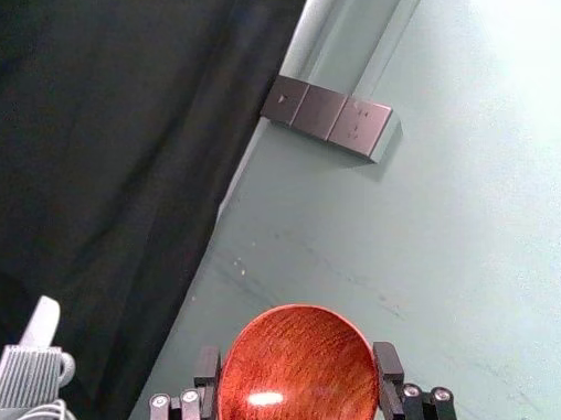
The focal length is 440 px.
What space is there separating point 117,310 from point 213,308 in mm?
206

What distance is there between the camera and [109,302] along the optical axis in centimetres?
89.3

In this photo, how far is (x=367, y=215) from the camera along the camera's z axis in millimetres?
735

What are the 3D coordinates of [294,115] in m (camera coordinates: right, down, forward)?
(0.026, -0.178, 0.814)

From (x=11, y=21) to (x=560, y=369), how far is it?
892 mm

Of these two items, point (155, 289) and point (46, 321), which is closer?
point (46, 321)

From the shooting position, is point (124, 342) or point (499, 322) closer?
point (499, 322)

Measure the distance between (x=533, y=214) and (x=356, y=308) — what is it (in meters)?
0.294

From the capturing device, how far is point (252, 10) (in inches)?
32.03

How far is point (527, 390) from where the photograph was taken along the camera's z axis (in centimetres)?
56.3

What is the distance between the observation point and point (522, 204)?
60.6cm

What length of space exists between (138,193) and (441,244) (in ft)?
1.821

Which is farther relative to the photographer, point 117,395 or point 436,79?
point 117,395

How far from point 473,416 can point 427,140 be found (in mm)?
404

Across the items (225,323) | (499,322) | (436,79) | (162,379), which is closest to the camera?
(499,322)

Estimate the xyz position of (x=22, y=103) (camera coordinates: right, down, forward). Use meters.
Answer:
(-0.415, -0.173, 0.679)

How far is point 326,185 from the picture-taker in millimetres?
791

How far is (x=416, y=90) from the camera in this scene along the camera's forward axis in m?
0.728

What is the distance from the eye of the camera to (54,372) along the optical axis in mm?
240

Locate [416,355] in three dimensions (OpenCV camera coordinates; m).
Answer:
(0.200, 0.214, 0.648)

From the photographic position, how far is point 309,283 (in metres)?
0.771

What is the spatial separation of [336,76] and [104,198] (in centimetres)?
49.8

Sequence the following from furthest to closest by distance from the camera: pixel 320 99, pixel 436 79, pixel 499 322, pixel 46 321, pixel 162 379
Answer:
pixel 162 379
pixel 320 99
pixel 436 79
pixel 499 322
pixel 46 321
